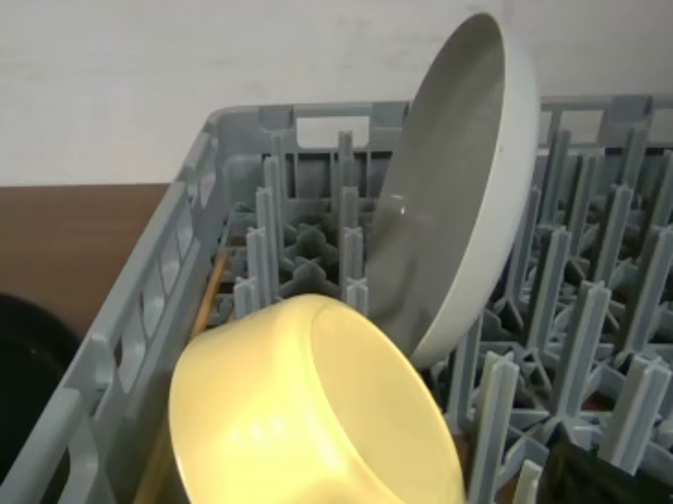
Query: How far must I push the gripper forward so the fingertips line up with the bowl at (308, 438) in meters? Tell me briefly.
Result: Looking down the gripper's axis, the fingertips are behind the bowl at (308, 438) by 0.053 m.
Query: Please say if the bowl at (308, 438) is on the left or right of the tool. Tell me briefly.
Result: The lateral correction needed for the bowl at (308, 438) is to the right.
